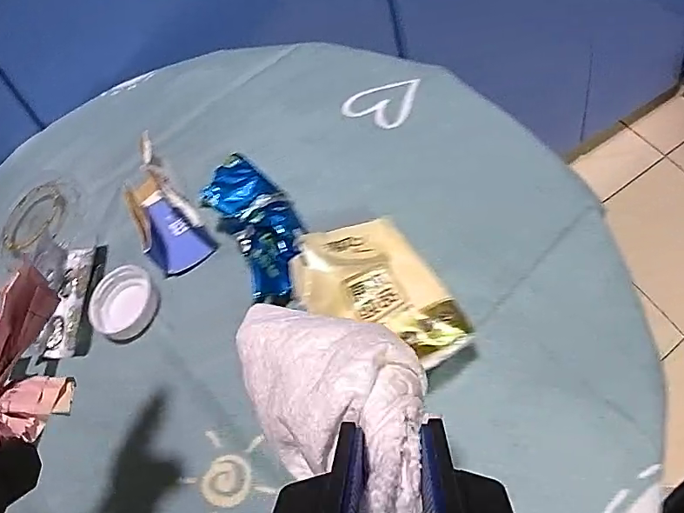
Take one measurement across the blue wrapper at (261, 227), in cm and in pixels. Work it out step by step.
Actual span ≈ 3.1 cm
Endpoints: (237, 241), (294, 211)
Span in pixels = √((294 - 237)² + (241 - 211)²) = 64 px
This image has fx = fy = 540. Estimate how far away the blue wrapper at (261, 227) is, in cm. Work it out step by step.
Distance = focal length · actual span / span in pixels = 540 · 3.1 / 64 = 26.2 cm
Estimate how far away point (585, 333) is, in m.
0.215
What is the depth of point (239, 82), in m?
0.339
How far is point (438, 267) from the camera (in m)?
0.241
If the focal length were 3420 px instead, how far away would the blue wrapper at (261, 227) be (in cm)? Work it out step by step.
Distance = focal length · actual span / span in pixels = 3420 · 3.1 / 64 = 165.7 cm
